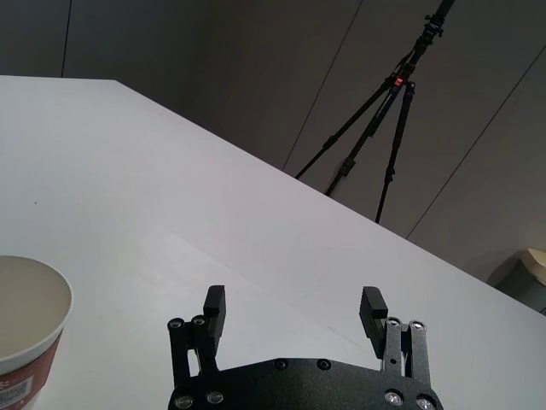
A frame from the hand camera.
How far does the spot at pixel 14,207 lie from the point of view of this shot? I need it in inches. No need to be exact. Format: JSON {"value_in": 17}
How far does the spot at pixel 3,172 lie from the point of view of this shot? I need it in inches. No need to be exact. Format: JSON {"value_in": 18}
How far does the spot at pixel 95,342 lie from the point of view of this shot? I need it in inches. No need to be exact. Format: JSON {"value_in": 13}
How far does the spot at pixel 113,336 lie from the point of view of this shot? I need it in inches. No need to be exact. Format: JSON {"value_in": 13}
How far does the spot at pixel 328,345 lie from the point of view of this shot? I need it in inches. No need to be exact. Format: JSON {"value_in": 17}
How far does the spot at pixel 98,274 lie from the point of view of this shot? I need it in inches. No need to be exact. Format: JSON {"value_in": 15}
